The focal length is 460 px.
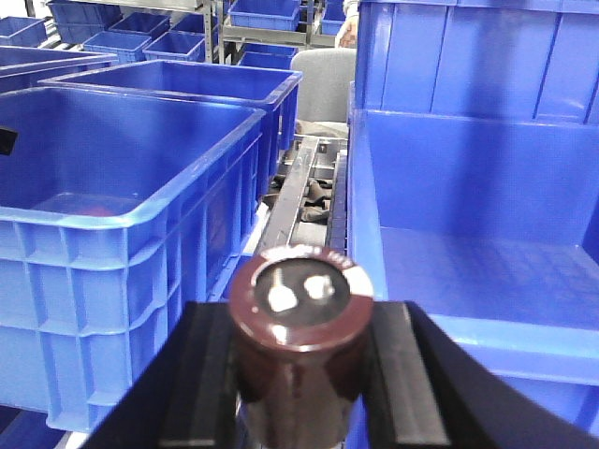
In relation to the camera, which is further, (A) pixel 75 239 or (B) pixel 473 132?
(B) pixel 473 132

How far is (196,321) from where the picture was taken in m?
0.102

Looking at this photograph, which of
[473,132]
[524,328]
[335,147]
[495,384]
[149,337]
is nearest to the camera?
[495,384]

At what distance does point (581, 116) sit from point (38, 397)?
24.87 inches

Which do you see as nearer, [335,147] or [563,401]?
[563,401]

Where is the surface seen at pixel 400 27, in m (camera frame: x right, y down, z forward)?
(0.128, -0.227, 0.587)

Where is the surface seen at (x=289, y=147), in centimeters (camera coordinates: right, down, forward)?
(-1.8, -15.1, 112.9)

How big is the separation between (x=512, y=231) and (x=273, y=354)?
0.610 meters

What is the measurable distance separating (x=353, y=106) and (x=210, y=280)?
0.337 metres

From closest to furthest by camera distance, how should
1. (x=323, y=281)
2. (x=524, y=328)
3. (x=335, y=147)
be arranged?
(x=323, y=281), (x=524, y=328), (x=335, y=147)

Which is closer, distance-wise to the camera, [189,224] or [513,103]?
[189,224]

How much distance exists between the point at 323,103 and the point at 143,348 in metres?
1.457

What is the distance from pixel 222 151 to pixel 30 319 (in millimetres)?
197

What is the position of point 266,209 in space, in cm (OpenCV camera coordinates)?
(-5.0, -0.1, 75.2)

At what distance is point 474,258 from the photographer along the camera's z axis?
0.582m

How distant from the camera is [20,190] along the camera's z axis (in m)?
0.607

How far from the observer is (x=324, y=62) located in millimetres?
1604

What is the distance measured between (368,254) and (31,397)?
247 millimetres

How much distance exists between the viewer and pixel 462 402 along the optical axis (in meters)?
0.073

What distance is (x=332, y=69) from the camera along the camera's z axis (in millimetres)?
1618

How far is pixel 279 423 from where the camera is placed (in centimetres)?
9.6

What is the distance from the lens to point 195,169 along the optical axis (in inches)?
14.15

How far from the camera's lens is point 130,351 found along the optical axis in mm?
298
